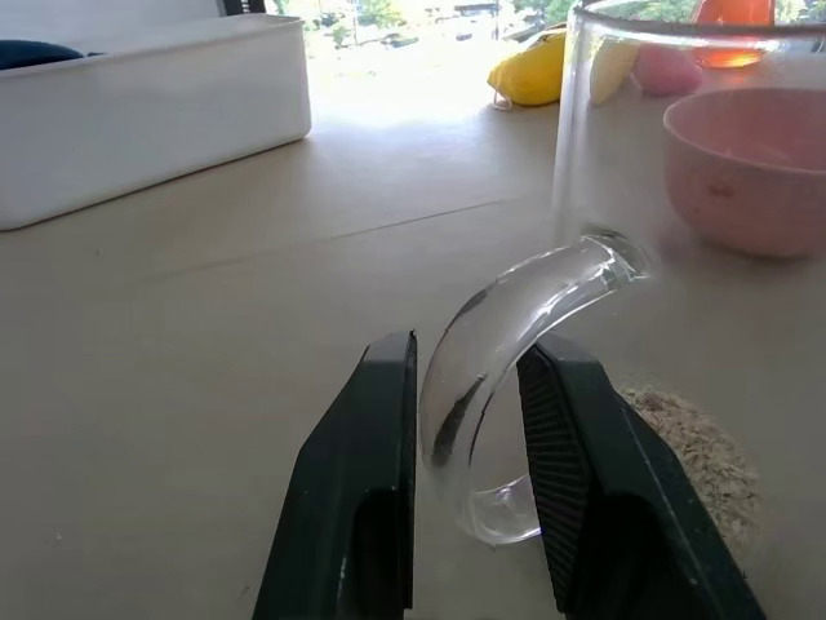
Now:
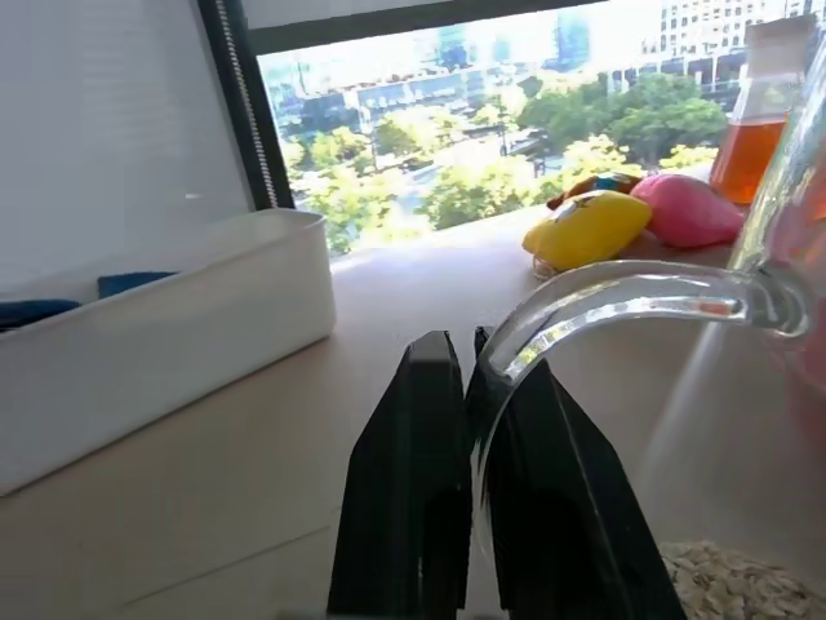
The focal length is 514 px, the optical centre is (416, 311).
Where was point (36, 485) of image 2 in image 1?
[44, 226]
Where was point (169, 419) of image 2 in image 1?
[158, 190]
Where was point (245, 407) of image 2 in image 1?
[226, 185]
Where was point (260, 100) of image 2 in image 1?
out of view
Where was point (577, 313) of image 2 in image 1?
moved
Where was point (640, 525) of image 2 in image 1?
on the gripper
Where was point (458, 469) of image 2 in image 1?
on the gripper
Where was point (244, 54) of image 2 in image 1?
out of view
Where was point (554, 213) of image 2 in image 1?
[518, 48]
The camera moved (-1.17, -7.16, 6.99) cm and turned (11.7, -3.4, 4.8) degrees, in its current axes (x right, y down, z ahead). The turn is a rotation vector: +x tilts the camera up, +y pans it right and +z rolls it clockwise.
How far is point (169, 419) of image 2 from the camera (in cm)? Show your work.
Match in image 1: (158, 190)
Lens distortion: small
With the camera's turn undone = (158, 190) rotated by (-11.7, 3.4, -4.8) degrees = (196, 318)
Disparity in y = 318 - 419 = -101 px
Pixels from centre = 318 - 311 = 7 px
Depth = (focal length · move down - pixels from centre · move ahead) / disparity = (514 · (-7.16) - 7 · 6.99) / (-101) = (-3680.24 - 48.93) / (-101) = -3729.17 / (-101) = 36.9 cm
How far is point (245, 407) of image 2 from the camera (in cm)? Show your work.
Match in image 1: (226, 185)
Lens distortion: small
With the camera's turn undone = (226, 185) rotated by (-11.7, 3.4, -4.8) degrees = (259, 308)
Disparity in y = 308 - 407 = -99 px
Pixels from centre = 308 - 311 = -3 px
Depth = (focal length · move down - pixels from centre · move ahead) / disparity = (514 · (-7.16) - (-3) · 6.99) / (-99) = (-3680.24 - (-20.97)) / (-99) = -3659.27 / (-99) = 37.0 cm
